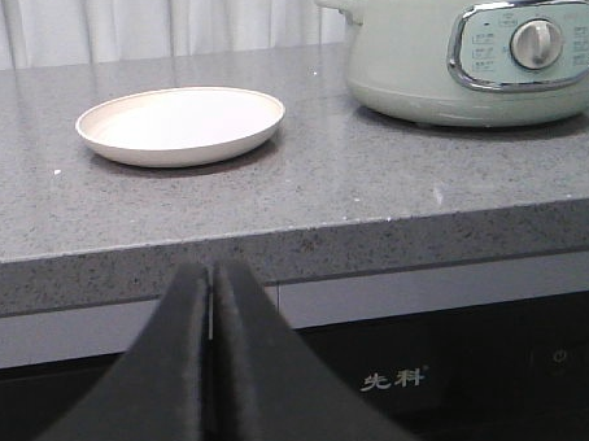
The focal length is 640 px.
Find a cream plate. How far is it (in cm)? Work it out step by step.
Position in the image: (175, 127)
Endpoints: (75, 127), (276, 127)
Size in pixels = 276 - 75 = 201 px
Actual size ≈ 18.3 cm
Depth = focal length × actual size / size in pixels = 640 × 18.3 / 201 = 58.3 cm
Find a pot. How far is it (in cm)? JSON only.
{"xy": [492, 52], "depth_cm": 52.4}
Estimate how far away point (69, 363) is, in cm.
45.8
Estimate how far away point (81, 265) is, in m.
0.422
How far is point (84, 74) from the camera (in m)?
0.944
